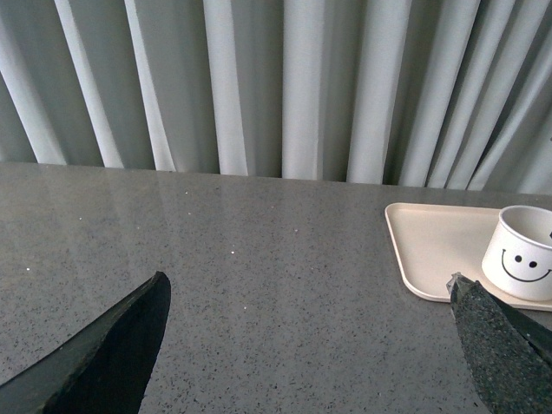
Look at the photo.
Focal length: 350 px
Judging by eye, the mug at <522, 256> is 0.394m from the camera.
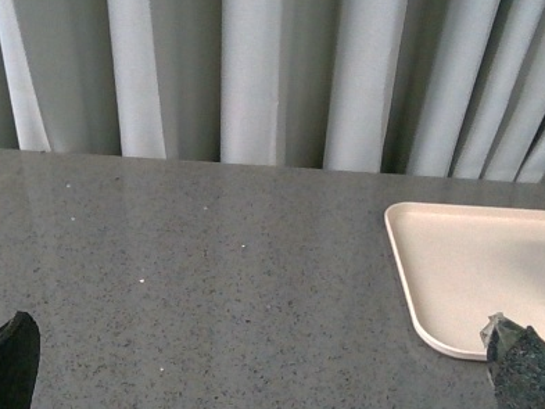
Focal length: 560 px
Judging by eye, the plate at <473, 272> is 0.534m from the camera.
